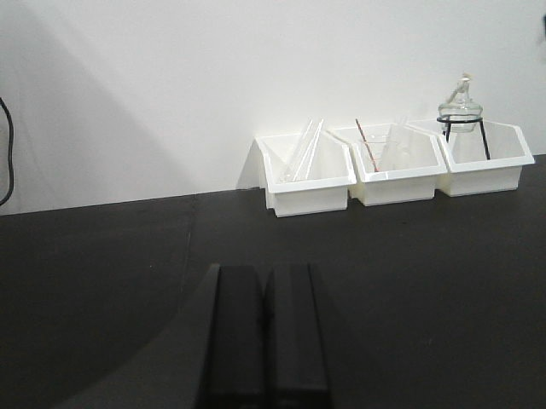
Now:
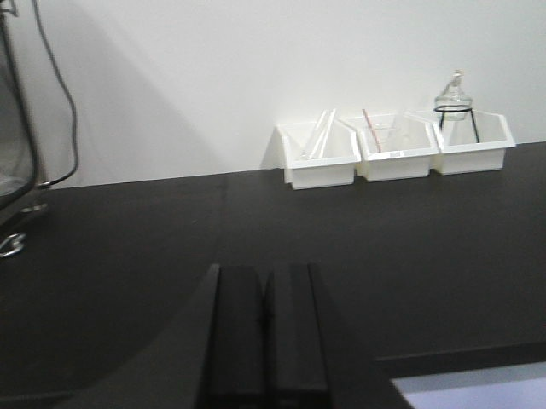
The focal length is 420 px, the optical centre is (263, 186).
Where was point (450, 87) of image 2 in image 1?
[457, 93]
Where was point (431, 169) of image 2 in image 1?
[436, 190]
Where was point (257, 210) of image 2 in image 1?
[231, 248]
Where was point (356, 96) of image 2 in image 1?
[346, 104]
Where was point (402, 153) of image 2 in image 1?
[405, 173]
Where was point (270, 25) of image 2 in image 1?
[246, 21]
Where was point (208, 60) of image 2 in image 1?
[173, 62]
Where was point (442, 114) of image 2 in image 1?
[447, 125]
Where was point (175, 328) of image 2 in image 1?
on the gripper
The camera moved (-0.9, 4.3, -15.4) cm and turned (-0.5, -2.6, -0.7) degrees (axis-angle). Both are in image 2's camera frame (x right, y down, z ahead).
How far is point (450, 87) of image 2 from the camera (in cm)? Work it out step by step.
Same point in image 1: (457, 93)
Lens distortion: small
With the camera's turn undone = (457, 93) rotated by (0.5, 2.6, 0.7) degrees = (482, 90)
Shift in x = 482 − 450 = 32 px
Pixels from centre = 482 − 263 = 219 px
Depth = (focal length × move right − pixels from centre × move ahead) ÷ shift = (420 × (-0.9) − 219 × (-15.4)) ÷ 32 = (-378 − (-3372.6)) ÷ 32 = 2994.6 ÷ 32 = 93.6 cm
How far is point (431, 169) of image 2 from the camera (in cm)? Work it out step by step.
Same point in image 1: (436, 190)
Lens distortion: small
With the camera's turn undone = (436, 190) rotated by (0.5, 2.6, 0.7) degrees = (459, 189)
Shift in x = 459 − 431 = 28 px
Pixels from centre = 459 − 263 = 196 px
Depth = (focal length × move right − pixels from centre × move ahead) ÷ shift = (420 × (-0.9) − 196 × (-15.4)) ÷ 28 = (-378 − (-3018.4)) ÷ 28 = 2640.4 ÷ 28 = 94.3 cm
